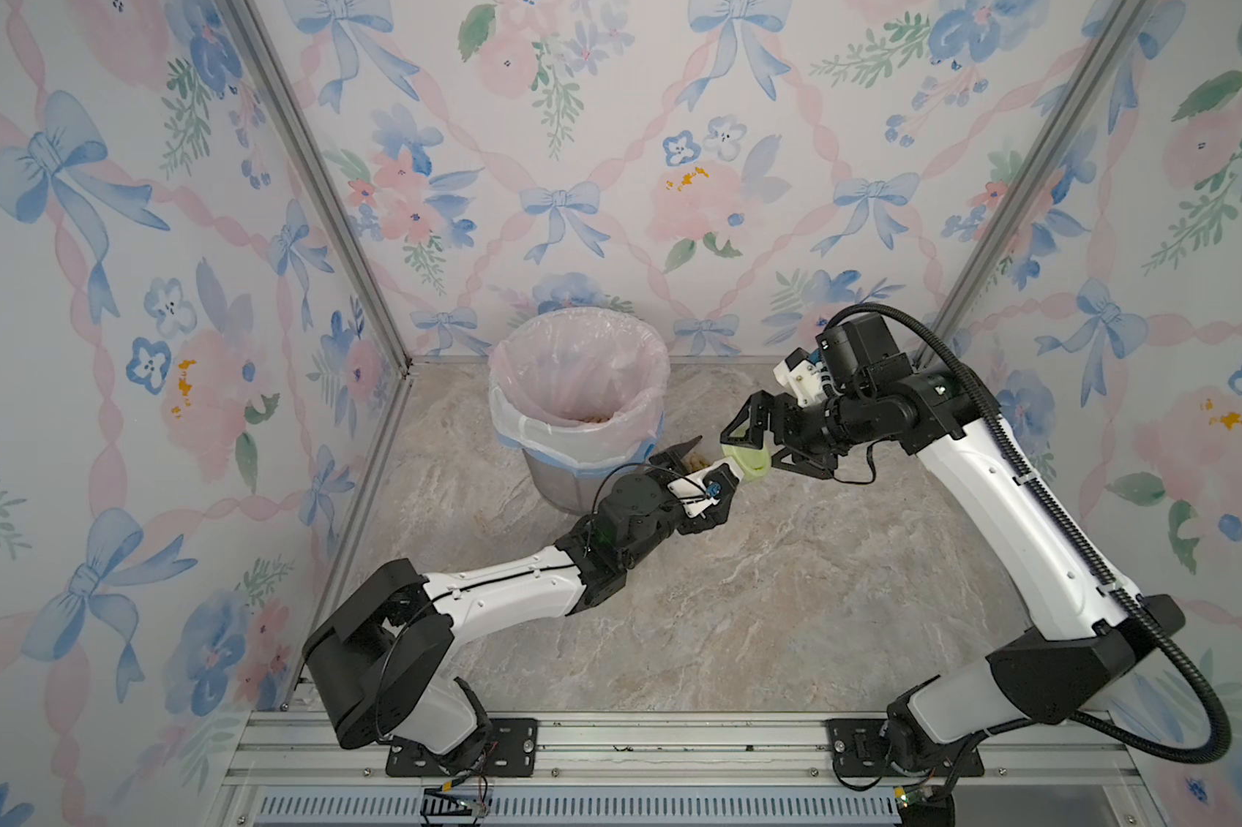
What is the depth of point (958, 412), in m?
0.47
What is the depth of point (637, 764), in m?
0.75
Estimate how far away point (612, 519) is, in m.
0.59
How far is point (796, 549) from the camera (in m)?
0.95
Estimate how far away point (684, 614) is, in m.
0.88
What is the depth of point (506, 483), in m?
1.03
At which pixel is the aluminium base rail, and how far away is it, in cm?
(775, 773), 75.5 cm
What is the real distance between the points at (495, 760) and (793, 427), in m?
0.60
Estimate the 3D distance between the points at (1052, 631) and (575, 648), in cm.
61.9
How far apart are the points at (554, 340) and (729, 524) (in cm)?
44.8
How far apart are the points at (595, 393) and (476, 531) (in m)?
0.33
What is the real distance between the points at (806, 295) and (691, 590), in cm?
64.5
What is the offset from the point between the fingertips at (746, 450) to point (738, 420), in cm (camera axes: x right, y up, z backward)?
-2.0, 3.9, 5.0
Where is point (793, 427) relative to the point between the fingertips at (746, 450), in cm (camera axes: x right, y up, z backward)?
3.5, 3.1, 9.2
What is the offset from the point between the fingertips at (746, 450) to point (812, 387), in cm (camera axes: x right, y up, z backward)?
6.9, 7.9, 5.3
